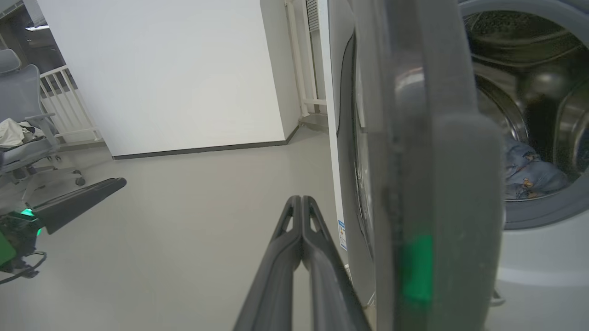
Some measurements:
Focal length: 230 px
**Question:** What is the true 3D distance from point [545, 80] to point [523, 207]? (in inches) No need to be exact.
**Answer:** Roughly 13 inches.

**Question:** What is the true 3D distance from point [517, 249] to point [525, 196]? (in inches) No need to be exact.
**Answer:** Roughly 3 inches.

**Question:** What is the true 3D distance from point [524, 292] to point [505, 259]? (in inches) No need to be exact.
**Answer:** Roughly 2 inches.

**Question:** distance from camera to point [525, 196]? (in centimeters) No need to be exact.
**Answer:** Roughly 33 centimeters.

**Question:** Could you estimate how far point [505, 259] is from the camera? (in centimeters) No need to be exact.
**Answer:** Roughly 31 centimeters.

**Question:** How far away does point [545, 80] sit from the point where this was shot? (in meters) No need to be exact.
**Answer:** Roughly 0.42 meters.

